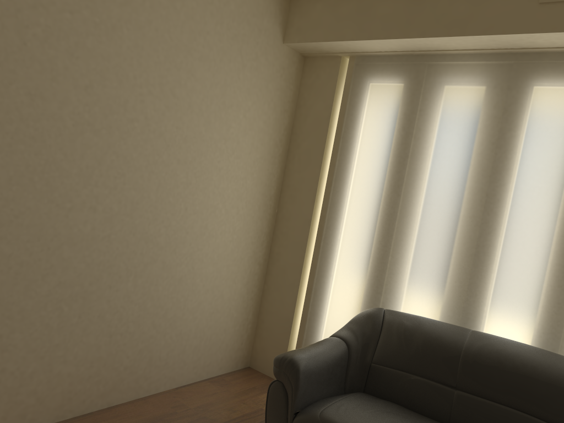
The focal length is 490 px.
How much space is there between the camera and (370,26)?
10.7 ft

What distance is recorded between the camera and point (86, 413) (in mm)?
2900

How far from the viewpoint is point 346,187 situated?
3622 mm

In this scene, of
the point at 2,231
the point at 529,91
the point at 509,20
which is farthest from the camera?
the point at 529,91

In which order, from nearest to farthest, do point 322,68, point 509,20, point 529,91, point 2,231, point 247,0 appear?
point 2,231
point 509,20
point 529,91
point 247,0
point 322,68

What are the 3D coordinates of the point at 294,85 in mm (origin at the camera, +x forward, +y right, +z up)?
(3910, 99, 1007)

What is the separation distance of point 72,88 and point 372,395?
94.6 inches

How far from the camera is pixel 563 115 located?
9.20 feet

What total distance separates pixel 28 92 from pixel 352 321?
2.27 meters

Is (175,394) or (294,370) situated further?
(175,394)

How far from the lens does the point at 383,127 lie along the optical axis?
11.4ft

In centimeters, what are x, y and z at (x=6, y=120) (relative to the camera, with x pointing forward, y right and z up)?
(228, -128, 42)

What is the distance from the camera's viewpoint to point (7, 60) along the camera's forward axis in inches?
87.9

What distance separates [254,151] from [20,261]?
1.79m

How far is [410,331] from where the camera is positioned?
290 centimetres

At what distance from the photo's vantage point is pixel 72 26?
8.00 ft

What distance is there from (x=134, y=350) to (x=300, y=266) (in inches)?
54.8

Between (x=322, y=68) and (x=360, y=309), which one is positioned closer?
(x=360, y=309)

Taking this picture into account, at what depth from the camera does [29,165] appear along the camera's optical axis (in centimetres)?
239

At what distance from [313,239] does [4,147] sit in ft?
7.51

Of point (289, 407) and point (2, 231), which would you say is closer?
point (2, 231)

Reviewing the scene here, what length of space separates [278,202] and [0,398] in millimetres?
2318

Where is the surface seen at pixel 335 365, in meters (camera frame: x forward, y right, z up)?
(2.83, 0.31, -0.90)
